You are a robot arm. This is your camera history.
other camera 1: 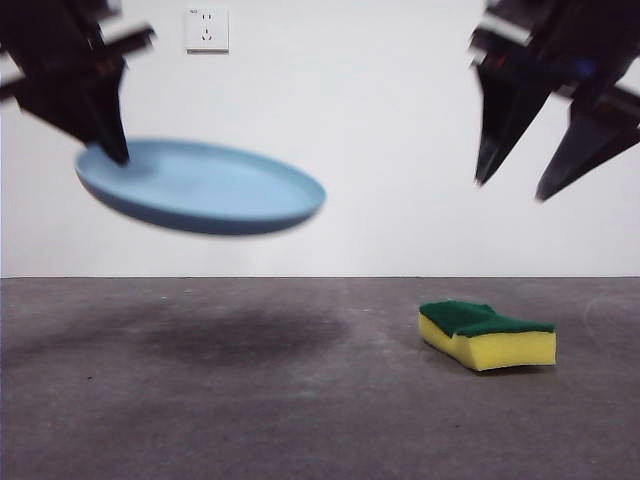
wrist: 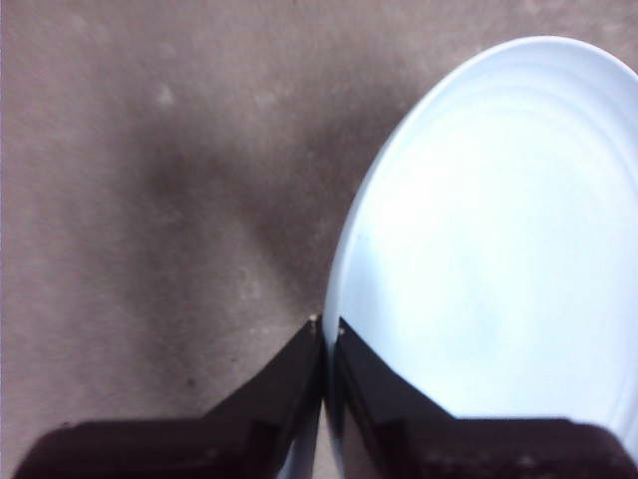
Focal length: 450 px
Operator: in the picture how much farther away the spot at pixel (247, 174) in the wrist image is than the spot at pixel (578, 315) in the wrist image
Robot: 11.5 centimeters.
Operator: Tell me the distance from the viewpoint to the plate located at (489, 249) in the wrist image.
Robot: 18.4 centimeters.
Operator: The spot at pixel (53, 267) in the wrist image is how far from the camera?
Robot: 28.4 centimeters.
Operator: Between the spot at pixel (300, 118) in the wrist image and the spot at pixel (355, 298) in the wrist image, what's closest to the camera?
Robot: The spot at pixel (355, 298) in the wrist image.
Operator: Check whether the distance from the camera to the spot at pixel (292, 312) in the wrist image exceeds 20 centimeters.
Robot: Yes.
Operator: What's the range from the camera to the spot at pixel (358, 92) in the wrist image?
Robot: 35.2 centimeters.
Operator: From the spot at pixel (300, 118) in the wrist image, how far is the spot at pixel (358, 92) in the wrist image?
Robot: 5.2 centimeters.
